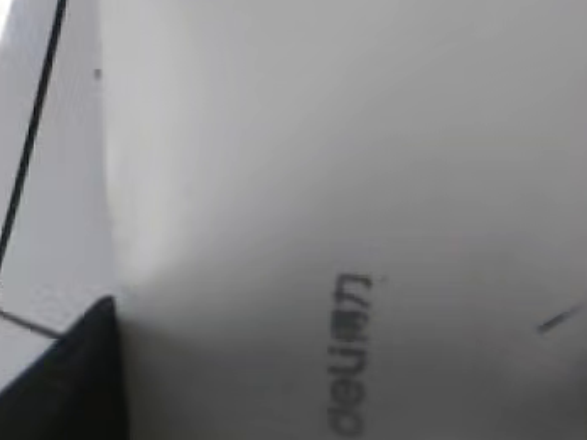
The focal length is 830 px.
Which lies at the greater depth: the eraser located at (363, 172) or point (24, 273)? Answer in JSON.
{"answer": "point (24, 273)"}
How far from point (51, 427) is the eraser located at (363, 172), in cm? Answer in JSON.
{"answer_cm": 4.2}
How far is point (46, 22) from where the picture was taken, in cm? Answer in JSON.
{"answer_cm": 15.2}
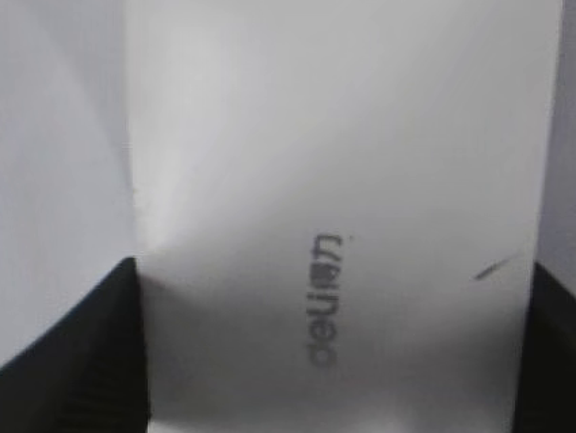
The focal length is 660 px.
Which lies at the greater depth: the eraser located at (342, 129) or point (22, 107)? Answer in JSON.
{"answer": "point (22, 107)"}
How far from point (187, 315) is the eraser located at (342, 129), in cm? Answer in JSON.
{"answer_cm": 3.9}
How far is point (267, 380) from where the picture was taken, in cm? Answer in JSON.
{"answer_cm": 10.7}
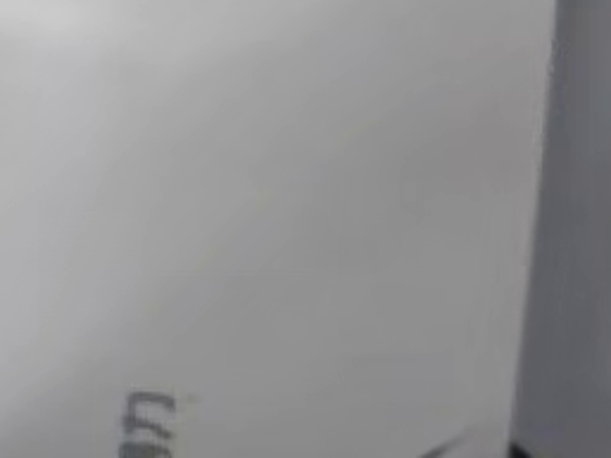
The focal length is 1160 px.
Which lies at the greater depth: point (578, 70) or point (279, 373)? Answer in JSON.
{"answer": "point (578, 70)"}
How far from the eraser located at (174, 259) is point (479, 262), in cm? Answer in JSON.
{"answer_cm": 2.5}
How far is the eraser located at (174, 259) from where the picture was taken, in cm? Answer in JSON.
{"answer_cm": 9.1}
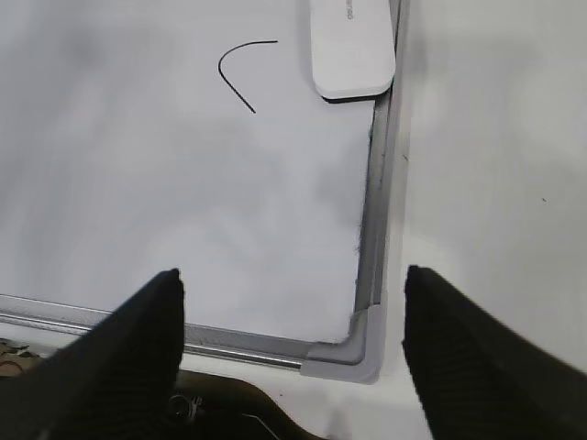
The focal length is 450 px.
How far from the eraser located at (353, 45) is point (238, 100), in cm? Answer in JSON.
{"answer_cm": 10.0}
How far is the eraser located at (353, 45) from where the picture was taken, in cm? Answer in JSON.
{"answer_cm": 34.0}
